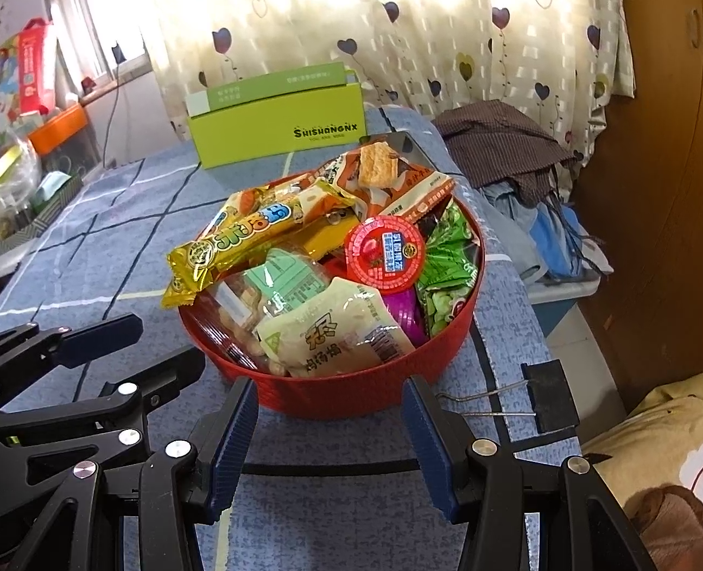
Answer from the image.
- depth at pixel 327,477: 159 mm.
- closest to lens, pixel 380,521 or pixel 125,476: Pixel 125,476.
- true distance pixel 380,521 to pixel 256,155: 484 mm.
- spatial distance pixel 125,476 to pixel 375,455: 135 mm.
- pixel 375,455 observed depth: 166 mm.
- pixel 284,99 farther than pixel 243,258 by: 217 mm.
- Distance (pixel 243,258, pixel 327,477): 134 mm.
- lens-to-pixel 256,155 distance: 467 mm.
